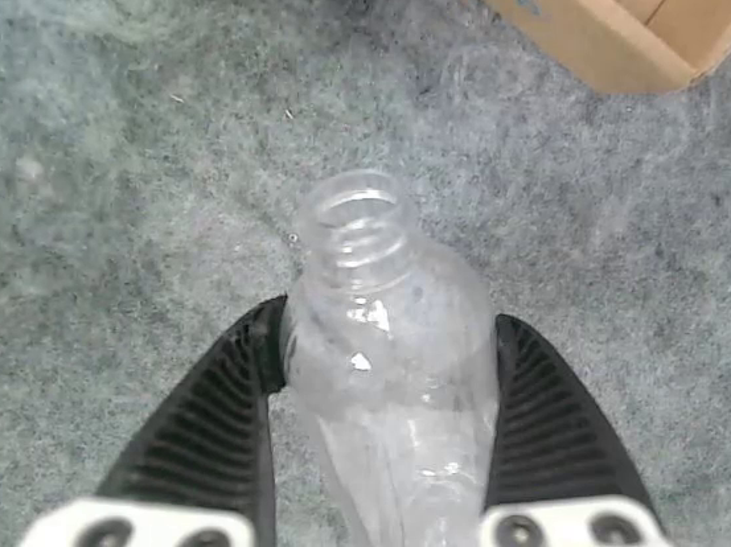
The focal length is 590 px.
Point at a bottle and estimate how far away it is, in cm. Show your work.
Location: (387, 336)
Endpoints: (284, 358), (495, 358)
Size in pixels = 495 - 284 = 211 px
Actual size ≈ 4.4 cm
Depth = focal length × actual size / size in pixels = 590 × 4.4 / 211 = 12.3 cm
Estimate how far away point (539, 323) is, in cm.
20.0
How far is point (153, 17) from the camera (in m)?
0.173
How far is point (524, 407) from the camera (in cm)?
10.2
